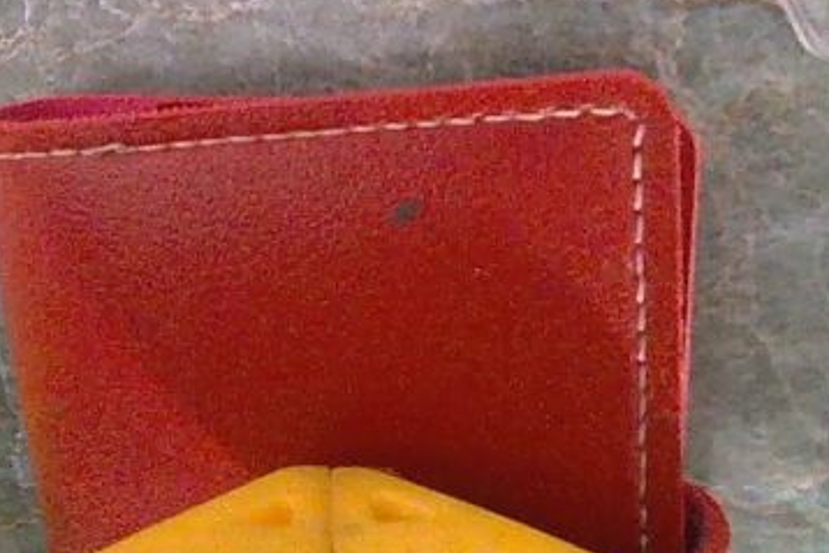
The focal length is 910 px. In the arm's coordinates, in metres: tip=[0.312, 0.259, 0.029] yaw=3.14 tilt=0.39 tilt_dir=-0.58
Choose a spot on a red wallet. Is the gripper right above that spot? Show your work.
Red wallet: pixel (424, 285)
Where the gripper would land: (382, 425)
Offset right in the picture ≈ 0.008 m
Offset up in the picture ≈ 0.025 m
Picture right, in the arm's axes = (cos(yaw), sin(yaw)) = (cos(3.14), sin(3.14)) = (-1.000, 0.002)
Picture up, in the arm's axes = (-sin(yaw), cos(yaw)) = (-0.002, -1.000)
Move = offset right × picture right + offset up × picture up = 0.008 × (-1.000, 0.002) + 0.025 × (-0.002, -1.000) = (-0.008, -0.025) m
Goal = tip + move = (0.312, 0.259) + (-0.008, -0.025) = (0.304, 0.234) m
Length of the move = √((-0.008)² + (-0.025)²) = 0.026 m
Lined up (within 0.02 m)? 0.026 ≥ 0.02, so no
